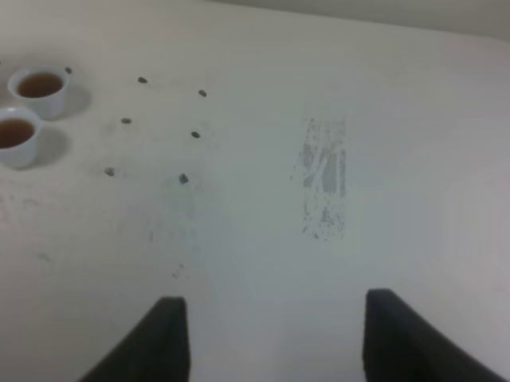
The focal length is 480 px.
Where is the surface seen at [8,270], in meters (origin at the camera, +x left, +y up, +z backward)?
(0.201, -0.063, -0.396)

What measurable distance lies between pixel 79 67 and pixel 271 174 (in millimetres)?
266

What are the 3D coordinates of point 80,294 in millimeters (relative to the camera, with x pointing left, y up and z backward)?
(140, -81, -389)

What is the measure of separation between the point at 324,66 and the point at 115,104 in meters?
0.263

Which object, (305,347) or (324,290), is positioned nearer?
(305,347)

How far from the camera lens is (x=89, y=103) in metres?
0.533

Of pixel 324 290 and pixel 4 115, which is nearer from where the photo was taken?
pixel 324 290

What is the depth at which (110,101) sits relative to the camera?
1.765ft

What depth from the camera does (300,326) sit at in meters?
0.389

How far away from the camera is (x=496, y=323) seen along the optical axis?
1.340 feet

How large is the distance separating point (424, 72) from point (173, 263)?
0.418 meters

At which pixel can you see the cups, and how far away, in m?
(39,86), 0.507 m

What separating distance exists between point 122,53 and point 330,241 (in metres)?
0.350

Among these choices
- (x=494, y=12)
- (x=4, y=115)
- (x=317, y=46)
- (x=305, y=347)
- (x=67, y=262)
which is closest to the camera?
(x=305, y=347)

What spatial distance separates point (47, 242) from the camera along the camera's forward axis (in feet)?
1.366

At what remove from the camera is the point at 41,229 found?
0.424 meters

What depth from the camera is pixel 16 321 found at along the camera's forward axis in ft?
1.215

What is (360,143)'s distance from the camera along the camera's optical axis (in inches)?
21.01
